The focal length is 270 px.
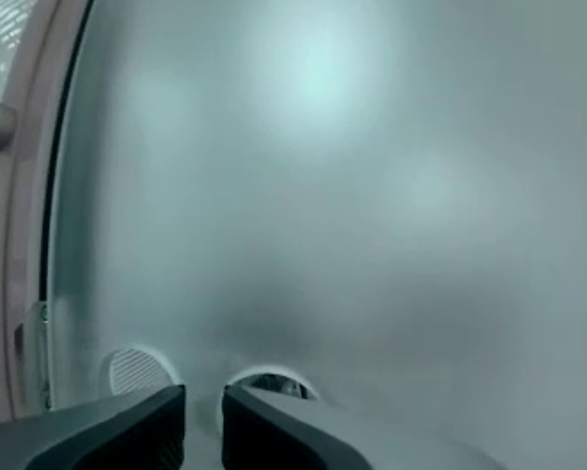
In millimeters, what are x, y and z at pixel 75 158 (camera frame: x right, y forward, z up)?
(-127, 125, 50)

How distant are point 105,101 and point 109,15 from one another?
8.4 centimetres

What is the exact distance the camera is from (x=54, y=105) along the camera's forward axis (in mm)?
108

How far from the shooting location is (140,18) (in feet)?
0.454

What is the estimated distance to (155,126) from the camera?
13.1 centimetres

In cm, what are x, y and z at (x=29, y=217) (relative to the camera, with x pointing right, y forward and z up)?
(-13.8, 9.8, 1.3)

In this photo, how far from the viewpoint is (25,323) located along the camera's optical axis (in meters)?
0.092

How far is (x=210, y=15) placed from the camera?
5.48 inches

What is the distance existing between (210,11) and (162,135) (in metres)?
0.091

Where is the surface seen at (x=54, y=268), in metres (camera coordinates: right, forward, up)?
(-0.139, 0.116, -0.018)

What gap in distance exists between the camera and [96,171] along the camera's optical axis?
12.5 centimetres

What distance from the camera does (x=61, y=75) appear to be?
0.111m

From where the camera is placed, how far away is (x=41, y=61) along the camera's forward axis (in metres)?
0.111

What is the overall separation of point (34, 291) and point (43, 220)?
4.0cm

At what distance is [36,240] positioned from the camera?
0.099 m
